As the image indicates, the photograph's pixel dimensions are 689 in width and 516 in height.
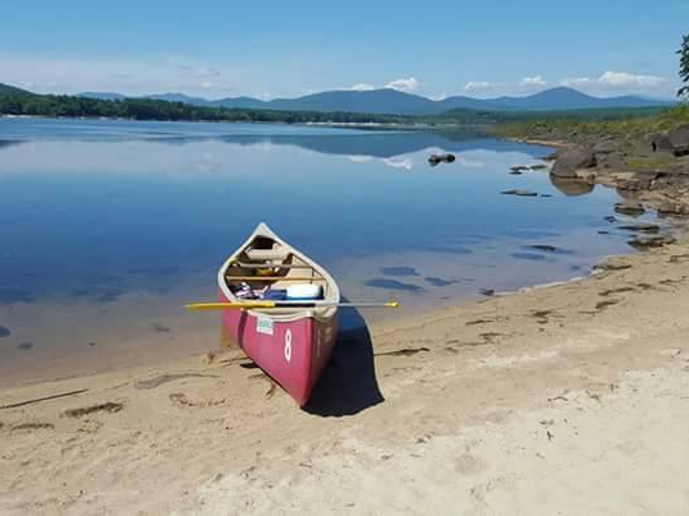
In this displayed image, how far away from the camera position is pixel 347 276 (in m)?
14.6

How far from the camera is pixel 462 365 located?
8.42 metres

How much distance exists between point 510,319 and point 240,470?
622 cm

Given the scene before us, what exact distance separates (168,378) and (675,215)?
19.0 meters

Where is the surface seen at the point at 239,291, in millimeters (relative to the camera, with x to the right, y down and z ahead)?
(-1602, 517, 10136)

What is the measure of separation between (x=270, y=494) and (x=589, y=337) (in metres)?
5.80

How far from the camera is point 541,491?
5197 mm

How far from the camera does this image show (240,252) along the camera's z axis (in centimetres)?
1185

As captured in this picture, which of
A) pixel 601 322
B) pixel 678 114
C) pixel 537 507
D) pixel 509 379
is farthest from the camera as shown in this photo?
pixel 678 114

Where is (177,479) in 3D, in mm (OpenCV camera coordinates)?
(-1414, 1871, 5592)

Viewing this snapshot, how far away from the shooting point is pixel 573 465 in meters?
5.56

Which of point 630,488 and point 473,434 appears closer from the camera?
point 630,488

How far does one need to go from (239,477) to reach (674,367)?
16.9 ft

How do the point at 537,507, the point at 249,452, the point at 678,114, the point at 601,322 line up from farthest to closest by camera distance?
the point at 678,114 > the point at 601,322 > the point at 249,452 > the point at 537,507

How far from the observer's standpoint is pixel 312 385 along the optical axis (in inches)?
284

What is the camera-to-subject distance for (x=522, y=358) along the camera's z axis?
8590 mm

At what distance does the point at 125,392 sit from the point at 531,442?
15.2ft

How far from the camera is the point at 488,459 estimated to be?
574 cm

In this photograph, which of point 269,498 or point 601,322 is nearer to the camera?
point 269,498

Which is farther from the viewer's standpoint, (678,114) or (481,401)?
(678,114)

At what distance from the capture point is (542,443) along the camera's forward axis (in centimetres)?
598

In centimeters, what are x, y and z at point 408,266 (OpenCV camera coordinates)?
(151, 20, 1576)

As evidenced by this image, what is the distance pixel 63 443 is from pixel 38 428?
1.81 ft
